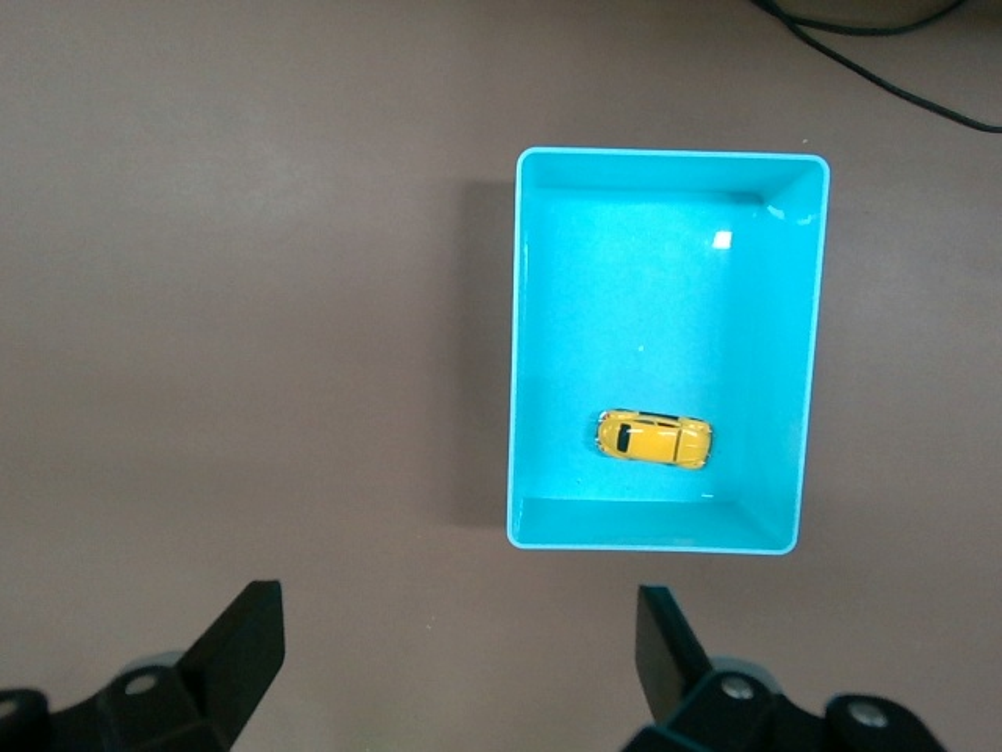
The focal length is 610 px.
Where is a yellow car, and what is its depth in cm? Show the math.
Position in the image: (631, 434)
Opposite edges: (599, 429), (709, 446)
Size in the image = sqrt((709 - 599)^2 + (446 - 429)^2) = 111 px
True size: about 10.5 cm
Depth = focal length * true size / size in the image = 610 * 10.5 / 111 = 57.7 cm
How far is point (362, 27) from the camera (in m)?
0.543
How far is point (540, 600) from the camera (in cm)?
60.9
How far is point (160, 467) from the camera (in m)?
0.596
